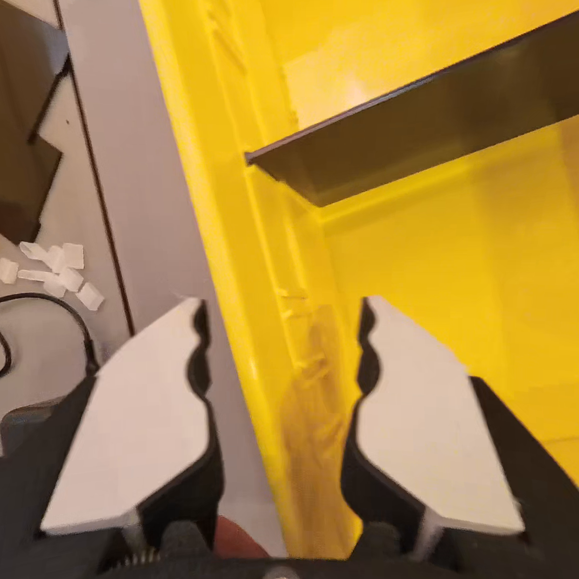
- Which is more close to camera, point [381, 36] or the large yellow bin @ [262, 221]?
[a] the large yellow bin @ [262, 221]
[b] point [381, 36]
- a
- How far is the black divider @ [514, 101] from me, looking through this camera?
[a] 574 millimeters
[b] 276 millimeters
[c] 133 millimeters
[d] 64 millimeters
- c
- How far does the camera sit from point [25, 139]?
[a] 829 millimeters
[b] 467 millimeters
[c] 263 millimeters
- c
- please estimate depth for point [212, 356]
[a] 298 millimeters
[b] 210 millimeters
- b
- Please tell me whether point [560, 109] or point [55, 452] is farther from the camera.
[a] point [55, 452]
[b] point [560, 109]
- b
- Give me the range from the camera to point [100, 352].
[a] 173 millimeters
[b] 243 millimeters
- b
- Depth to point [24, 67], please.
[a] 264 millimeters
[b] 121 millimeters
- a
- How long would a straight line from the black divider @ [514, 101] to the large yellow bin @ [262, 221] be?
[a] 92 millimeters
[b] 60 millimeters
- a
